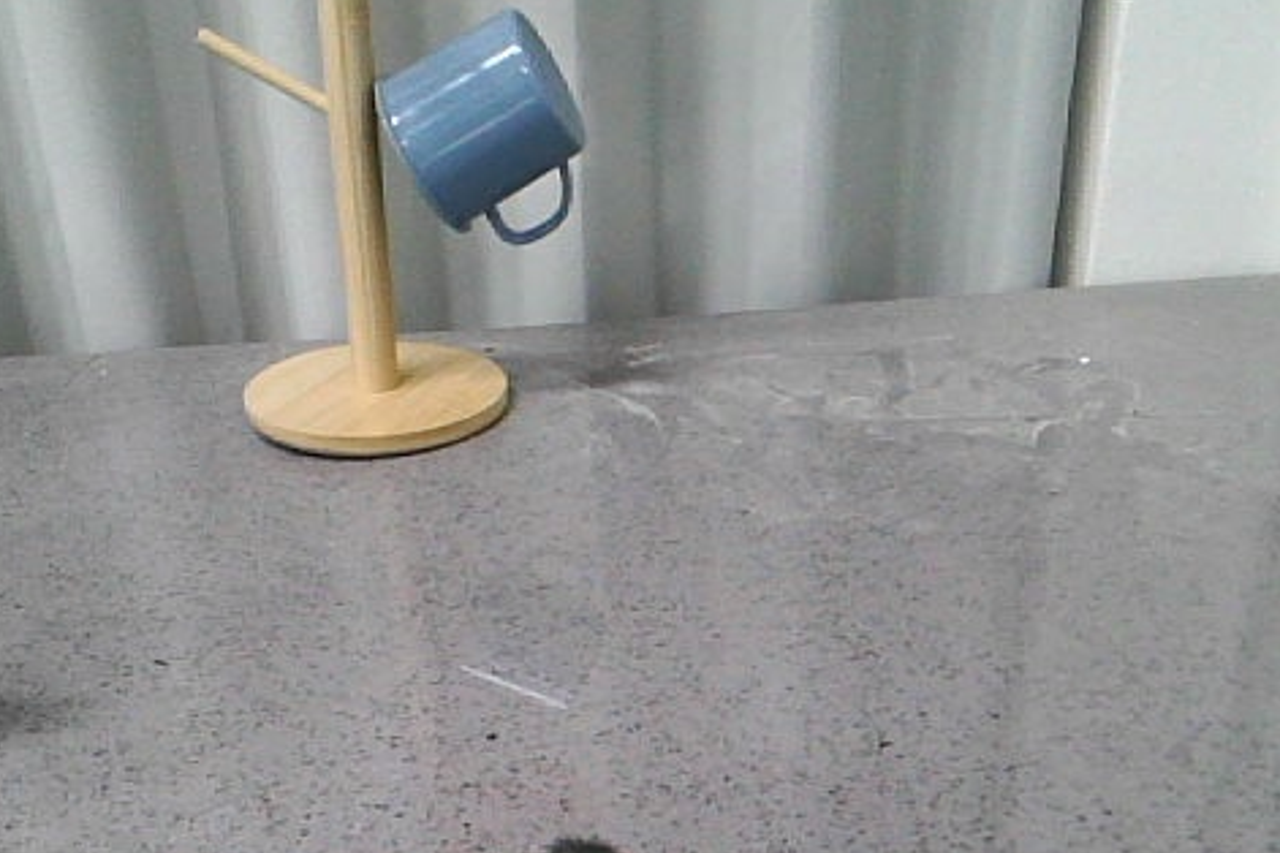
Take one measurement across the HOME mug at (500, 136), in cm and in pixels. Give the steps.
Actual size: about 8.0 cm
Endpoints: (419, 183), (573, 95)
Apparent size = sqrt((573 - 419)^2 + (183 - 95)^2) = 177 px
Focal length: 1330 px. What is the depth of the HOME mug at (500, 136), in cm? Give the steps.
Distance = focal length * actual size / apparent size = 1330 * 8.0 / 177 = 60.1 cm
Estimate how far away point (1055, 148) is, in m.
0.74
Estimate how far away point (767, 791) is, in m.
0.36
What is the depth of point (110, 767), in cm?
38.7
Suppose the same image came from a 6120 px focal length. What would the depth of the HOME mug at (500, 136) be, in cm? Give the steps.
Distance = focal length * actual size / apparent size = 6120 * 8.0 / 177 = 276.6 cm
